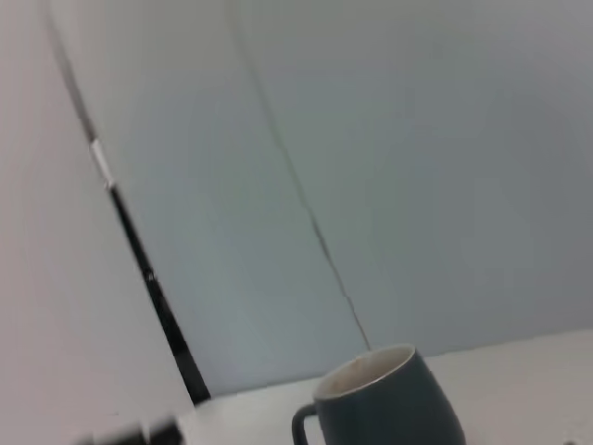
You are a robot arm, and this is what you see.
So how far away from us is pixel (184, 115) in this picture? Measure in centimeters. A rough figure will do. Leave out the unit. 83
Compared with pixel (74, 117), is pixel (520, 113) farther from the camera? nope
Say the depth of pixel (447, 408). Measure in centimeters. A rough figure will do. Leave out the unit. 38
what depth is pixel (119, 277) at
Measure in centimeters. A rough figure will do. Leave out the unit. 94
Distance from pixel (119, 277) to pixel (79, 76)? Measure in centimeters. A rough figure will do. Leave out the unit. 35
Measure how far pixel (36, 156) and pixel (520, 113) are from each other. Measure in centimeters. A rough figure will do. Leave out the unit. 72
